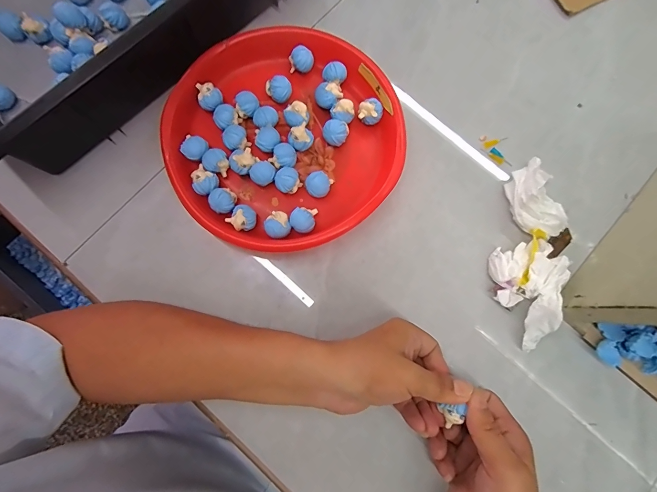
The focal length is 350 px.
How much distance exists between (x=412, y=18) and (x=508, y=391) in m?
0.453

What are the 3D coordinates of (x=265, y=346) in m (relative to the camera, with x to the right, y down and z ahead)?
(-0.053, 0.085, 0.289)

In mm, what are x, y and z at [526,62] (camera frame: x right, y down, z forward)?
(244, -227, 425)

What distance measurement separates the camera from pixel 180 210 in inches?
14.90

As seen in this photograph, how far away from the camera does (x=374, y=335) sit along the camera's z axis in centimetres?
30.0

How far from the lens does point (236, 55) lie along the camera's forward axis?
15.50 inches

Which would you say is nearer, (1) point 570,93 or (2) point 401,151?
(2) point 401,151

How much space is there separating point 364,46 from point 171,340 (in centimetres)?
39.0

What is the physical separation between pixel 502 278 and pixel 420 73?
0.850 ft

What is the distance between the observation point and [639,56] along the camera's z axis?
0.422 meters

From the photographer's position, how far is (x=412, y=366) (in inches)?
10.83

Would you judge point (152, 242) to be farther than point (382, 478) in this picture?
Yes

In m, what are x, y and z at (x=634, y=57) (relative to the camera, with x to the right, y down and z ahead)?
(0.374, -0.230, 0.421)

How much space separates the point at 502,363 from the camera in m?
0.365

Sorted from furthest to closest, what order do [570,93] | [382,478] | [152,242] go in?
[570,93] > [152,242] > [382,478]

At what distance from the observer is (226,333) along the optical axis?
29.9 centimetres

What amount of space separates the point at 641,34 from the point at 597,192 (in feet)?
0.707

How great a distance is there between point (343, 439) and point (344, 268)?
172 mm

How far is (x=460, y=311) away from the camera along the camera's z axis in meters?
0.372

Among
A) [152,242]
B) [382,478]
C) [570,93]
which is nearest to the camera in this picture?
[382,478]

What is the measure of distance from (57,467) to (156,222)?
226 millimetres

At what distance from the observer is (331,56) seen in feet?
1.304
